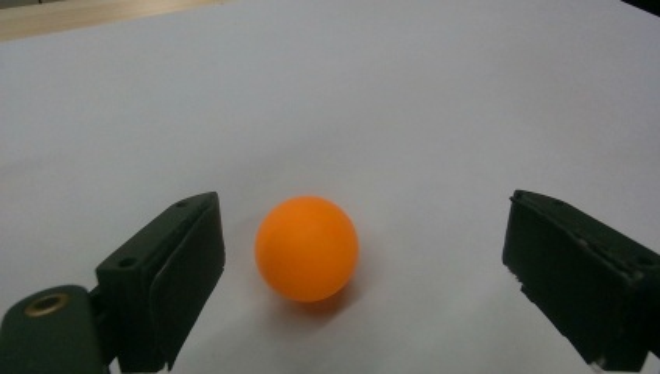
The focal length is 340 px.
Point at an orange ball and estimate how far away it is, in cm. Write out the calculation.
Location: (305, 246)
Opposite edges: (306, 197), (306, 301)
Size in pixels = 301 - 197 = 104 px
Real size: about 3.8 cm
Distance from the camera = focal length * real size / size in pixels = 340 * 3.8 / 104 = 12.4 cm
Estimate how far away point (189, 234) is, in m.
0.071
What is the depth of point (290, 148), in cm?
19.0
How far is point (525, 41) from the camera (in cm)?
29.7
